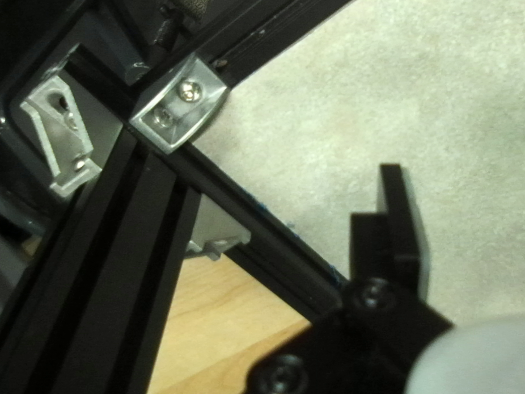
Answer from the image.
Would it be wrong to say the metal corner bracket is in the right half of the picture?

yes

Does the metal corner bracket lie within pixel columns 0 to width / 2?

yes

